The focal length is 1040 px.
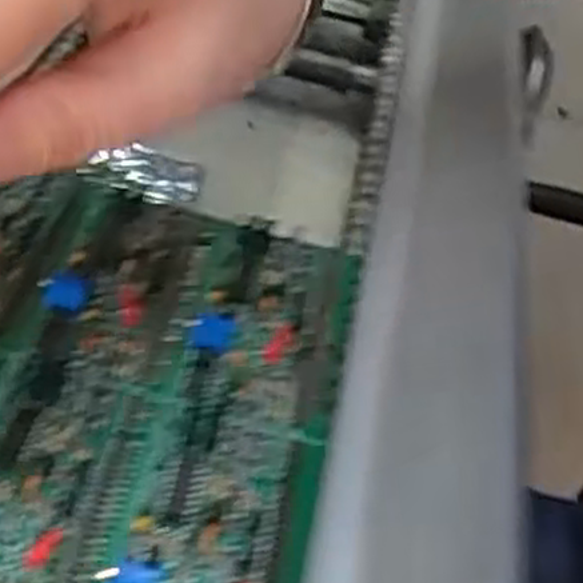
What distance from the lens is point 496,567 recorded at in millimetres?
235

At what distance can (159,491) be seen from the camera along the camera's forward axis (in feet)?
0.778

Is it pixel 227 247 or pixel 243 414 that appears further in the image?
pixel 227 247

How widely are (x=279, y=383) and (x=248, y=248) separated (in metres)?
0.057

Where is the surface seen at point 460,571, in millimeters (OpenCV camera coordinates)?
(36, 62, 233)

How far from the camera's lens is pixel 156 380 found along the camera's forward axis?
10.44 inches

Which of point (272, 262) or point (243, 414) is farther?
point (272, 262)

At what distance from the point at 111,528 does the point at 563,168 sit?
77.4 cm

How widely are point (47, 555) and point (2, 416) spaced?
0.041m

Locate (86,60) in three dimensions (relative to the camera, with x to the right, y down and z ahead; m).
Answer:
(-0.039, -0.043, 0.193)

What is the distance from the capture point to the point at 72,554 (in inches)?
8.62

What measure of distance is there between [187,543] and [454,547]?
60mm

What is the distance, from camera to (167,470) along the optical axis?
0.243 meters

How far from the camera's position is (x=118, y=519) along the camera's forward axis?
22.8 centimetres

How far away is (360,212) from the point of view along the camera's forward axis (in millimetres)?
358

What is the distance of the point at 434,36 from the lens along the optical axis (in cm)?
40.6

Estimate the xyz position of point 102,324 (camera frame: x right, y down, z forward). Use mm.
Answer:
(-51, 9, 275)

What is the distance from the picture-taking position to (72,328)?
27.1cm

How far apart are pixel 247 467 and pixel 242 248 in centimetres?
8.7
